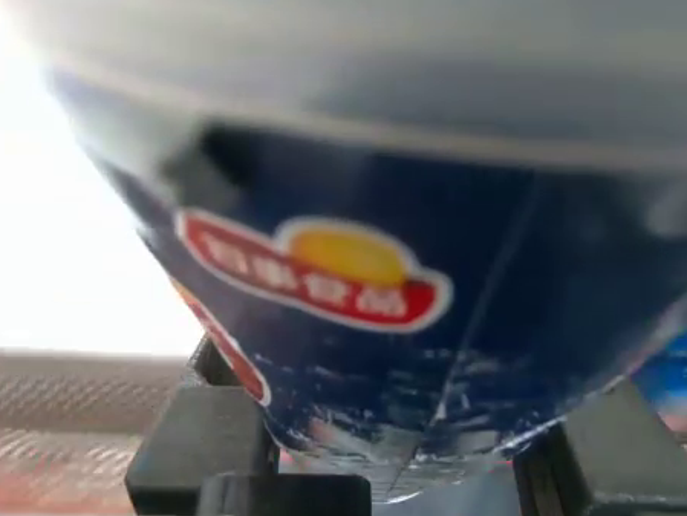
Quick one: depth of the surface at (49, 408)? That's 347 millimeters.
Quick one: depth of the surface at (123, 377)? That's 346 millimeters.
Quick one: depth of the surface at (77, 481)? That's 355 millimeters.
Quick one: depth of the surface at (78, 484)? That's 354 millimeters.
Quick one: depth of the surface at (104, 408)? That's 350 millimeters.
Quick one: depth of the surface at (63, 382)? That's 343 millimeters.
